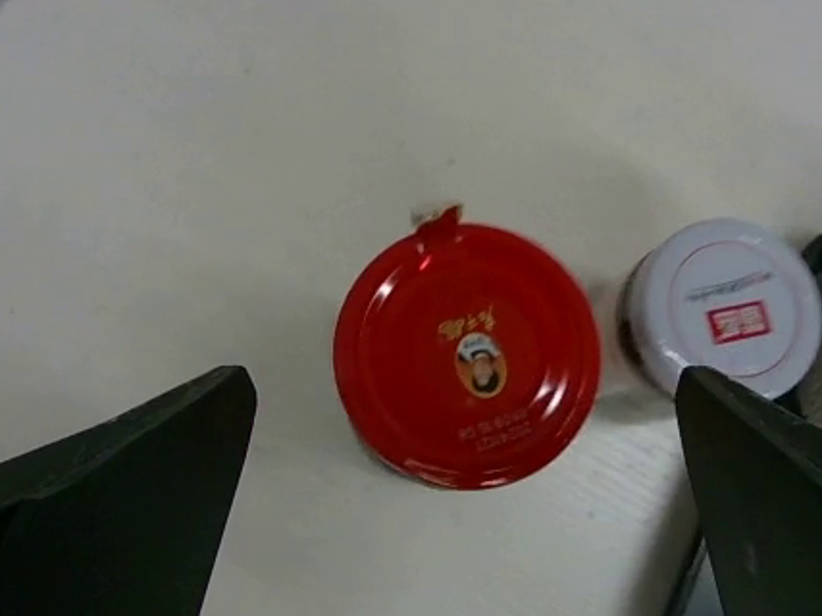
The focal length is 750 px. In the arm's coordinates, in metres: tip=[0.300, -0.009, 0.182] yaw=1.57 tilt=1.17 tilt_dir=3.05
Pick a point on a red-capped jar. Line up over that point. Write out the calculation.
Red-capped jar: at (470, 355)
Going straight down, the gripper lands at: (442, 405)
Offset right in the image ~ 0.007 m
Offset up in the image ~ 0.012 m
Image right, in the arm's axes = (cos(yaw), sin(yaw)) = (cos(1.57), sin(1.57)) = (0.001, 1.000)
Image up, in the arm's axes = (-sin(yaw), cos(yaw)) = (-1.000, 0.001)
Move = offset right * image right + offset up * image up = 0.007 * (0.001, 1.000) + 0.012 * (-1.000, 0.001) = (-0.012, 0.007) m
New position = tip + move = (0.300, -0.009) + (-0.012, 0.007) = (0.288, -0.002) m
Length of the move = sqrt((-0.012)**2 + 0.007**2) = 0.014 m
Already lined up (within 0.02 m)? 0.014 < 0.02, so yes
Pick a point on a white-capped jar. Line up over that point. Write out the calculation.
White-capped jar: at (724, 307)
Going straight down, the gripper lands at: (442, 405)
Offset right in the image ~ 0.095 m
Offset up in the image ~ 0.038 m
Image right, in the arm's axes = (cos(yaw), sin(yaw)) = (cos(1.57), sin(1.57)) = (0.001, 1.000)
Image up, in the arm's axes = (-sin(yaw), cos(yaw)) = (-1.000, 0.001)
Move = offset right * image right + offset up * image up = 0.095 * (0.001, 1.000) + 0.038 * (-1.000, 0.001) = (-0.038, 0.095) m
New position = tip + move = (0.300, -0.009) + (-0.038, 0.095) = (0.262, 0.086) m
Length of the move = sqrt((-0.038)**2 + 0.095**2) = 0.102 m
Already lined up (within 0.02 m)? 0.102 >= 0.02, so no
